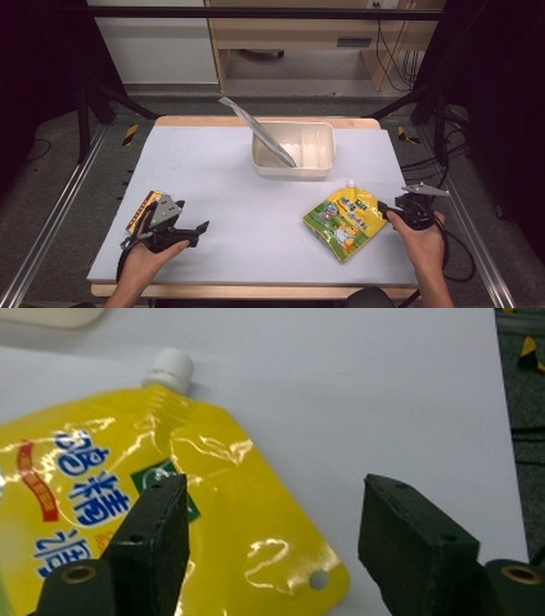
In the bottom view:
Input: From this vantage point, how far off is the surface at [524, 339]?
Output: around 43.7 in
Input: What is the range offset of the white table at [364, 364] behind the surface at [451, 490]?
Output: around 1.6 in
Input: Which sits in front relative to the camera, the surface at [214, 319] or the yellow spouted pouch at [87, 524]?
Output: the yellow spouted pouch at [87, 524]
Input: Which is closest to the camera between the surface at [100, 517] and the surface at [158, 313]?
Output: the surface at [100, 517]
Input: The surface at [300, 460]: more than 20 in from the lens or not? True or false?
Output: false
Input: dist the white table at [364, 364] to the yellow spouted pouch at [87, 524]?
Output: around 6.2 in
Input: The surface at [451, 490] and the surface at [300, 460]: distance?
Output: around 2.6 in
Input: distance the surface at [457, 388] and the surface at [524, 339]
Output: around 44.1 in
